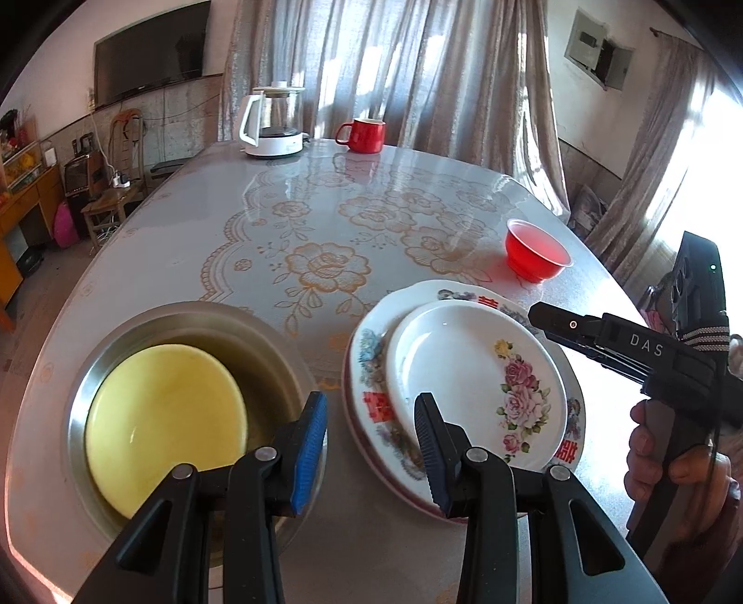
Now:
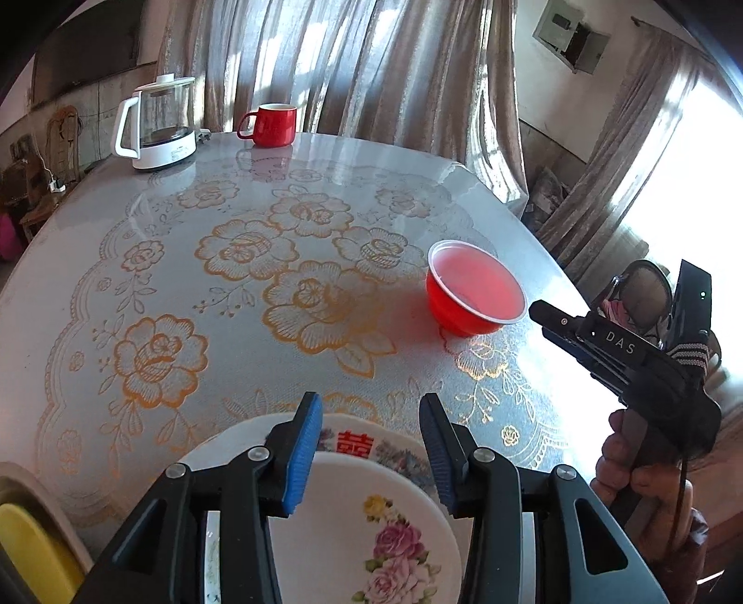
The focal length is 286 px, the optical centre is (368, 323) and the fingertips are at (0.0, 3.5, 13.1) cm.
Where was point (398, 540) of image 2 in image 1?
[518, 373]
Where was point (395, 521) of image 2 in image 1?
[515, 360]
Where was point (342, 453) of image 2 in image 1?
[481, 308]
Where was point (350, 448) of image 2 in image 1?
[486, 304]
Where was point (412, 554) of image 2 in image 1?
[528, 384]
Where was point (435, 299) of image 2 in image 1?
[513, 253]
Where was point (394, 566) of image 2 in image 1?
[519, 391]
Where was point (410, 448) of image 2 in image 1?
[519, 311]
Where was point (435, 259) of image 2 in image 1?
[512, 226]
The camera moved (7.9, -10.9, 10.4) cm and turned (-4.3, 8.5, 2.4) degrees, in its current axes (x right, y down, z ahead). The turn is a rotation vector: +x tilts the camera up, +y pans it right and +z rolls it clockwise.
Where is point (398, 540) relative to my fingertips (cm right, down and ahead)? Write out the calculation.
In image 1: (518, 373)
Lens distortion: too large to triangulate
Depth ~ 13.3 cm
Right of the camera ~ 1.8 cm
Down from the camera ~ 12.9 cm
Offset = (right, down, depth) - fingertips = (1.8, 12.9, 13.3) - (0.0, 3.5, 13.1) = (1.8, 9.4, 0.2) cm
Between the fingers? no
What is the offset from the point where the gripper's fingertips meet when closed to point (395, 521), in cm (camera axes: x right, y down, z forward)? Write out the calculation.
In image 1: (515, 360)
Lens distortion: too large to triangulate
Depth ~ 14.0 cm
Right of the camera ~ 1.6 cm
Down from the camera ~ 11.8 cm
Offset = (right, down, depth) - fingertips = (1.6, 11.8, 14.0) - (0.0, 3.5, 13.1) = (1.6, 8.3, 0.9) cm
Between the fingers? no
